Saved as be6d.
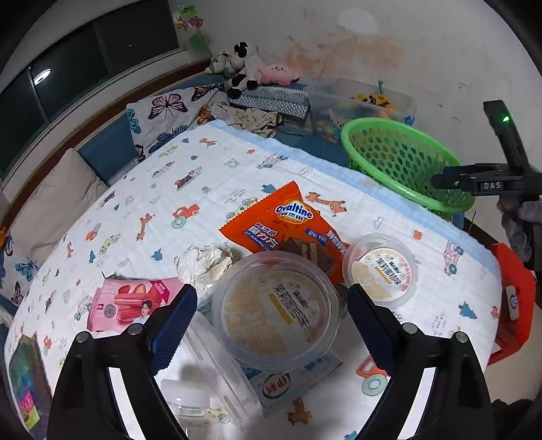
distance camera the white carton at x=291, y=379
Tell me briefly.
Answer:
I'd estimate 107 millimetres.
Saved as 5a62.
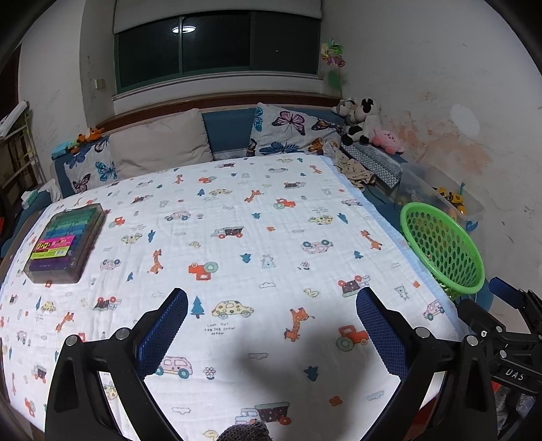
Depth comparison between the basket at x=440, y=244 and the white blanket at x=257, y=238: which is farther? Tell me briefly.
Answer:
My answer is the basket.
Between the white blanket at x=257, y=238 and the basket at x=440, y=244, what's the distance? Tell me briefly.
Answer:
I get 511 millimetres.
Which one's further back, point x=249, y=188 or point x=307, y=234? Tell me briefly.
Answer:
Point x=249, y=188 sits farther back.
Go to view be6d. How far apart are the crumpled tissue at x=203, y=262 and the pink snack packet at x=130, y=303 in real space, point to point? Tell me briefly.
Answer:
It comes to 104 millimetres.
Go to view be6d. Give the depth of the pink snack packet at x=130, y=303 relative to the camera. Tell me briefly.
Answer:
The pink snack packet at x=130, y=303 sits about 169 millimetres away.
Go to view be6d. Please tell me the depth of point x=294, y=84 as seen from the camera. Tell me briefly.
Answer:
946 millimetres or so.
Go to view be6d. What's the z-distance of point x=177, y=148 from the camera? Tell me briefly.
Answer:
Point x=177, y=148 sits about 404 millimetres away.
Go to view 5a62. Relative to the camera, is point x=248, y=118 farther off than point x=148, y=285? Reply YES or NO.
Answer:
YES
